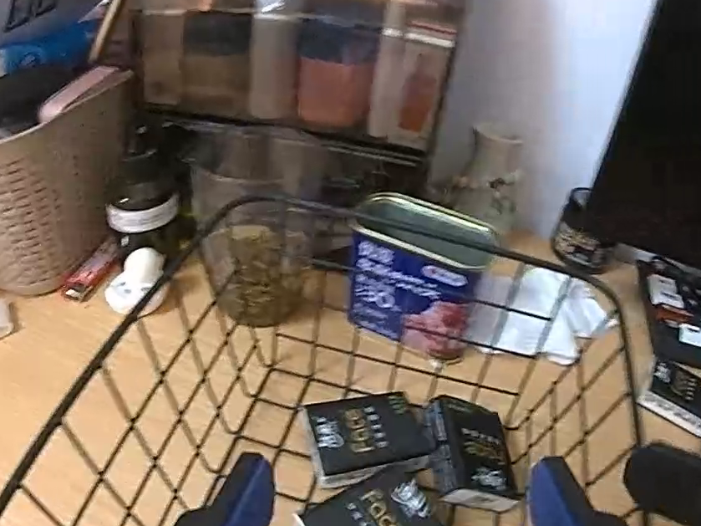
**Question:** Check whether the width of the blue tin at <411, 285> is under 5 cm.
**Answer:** no

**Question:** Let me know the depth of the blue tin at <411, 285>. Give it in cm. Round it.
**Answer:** about 31 cm

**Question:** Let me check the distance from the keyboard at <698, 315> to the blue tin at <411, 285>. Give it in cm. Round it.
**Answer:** about 27 cm

